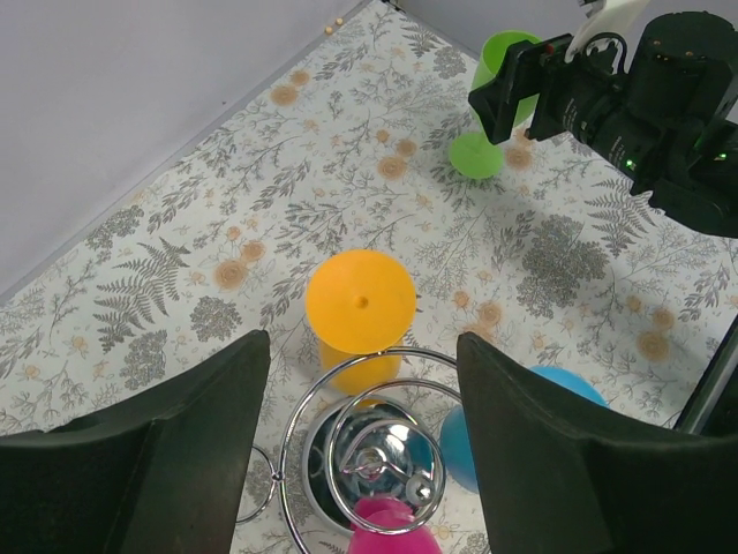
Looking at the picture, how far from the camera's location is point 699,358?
0.545 meters

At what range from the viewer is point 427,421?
0.511 metres

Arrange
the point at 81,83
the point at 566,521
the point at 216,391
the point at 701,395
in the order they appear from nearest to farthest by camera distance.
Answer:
the point at 566,521, the point at 216,391, the point at 81,83, the point at 701,395

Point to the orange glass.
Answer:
(359, 304)

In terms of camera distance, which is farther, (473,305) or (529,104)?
(473,305)

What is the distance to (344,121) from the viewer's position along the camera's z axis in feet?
2.148

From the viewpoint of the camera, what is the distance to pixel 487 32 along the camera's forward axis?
0.717 metres

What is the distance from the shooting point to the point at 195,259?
57.2 cm

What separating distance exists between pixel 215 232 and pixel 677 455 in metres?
0.597

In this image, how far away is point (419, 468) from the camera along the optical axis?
476 mm

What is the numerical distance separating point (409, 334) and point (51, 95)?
0.464 metres

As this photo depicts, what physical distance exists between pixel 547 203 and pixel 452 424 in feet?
1.227

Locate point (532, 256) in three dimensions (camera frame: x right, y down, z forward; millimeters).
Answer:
(210, -35, 587)

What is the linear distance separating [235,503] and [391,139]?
59.6cm

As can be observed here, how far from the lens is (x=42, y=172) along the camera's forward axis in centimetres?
50.2

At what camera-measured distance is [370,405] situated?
19.57 inches

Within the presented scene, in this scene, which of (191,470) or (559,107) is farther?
(559,107)

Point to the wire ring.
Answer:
(366,461)

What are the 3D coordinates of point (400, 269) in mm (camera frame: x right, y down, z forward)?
(20, -10, 313)
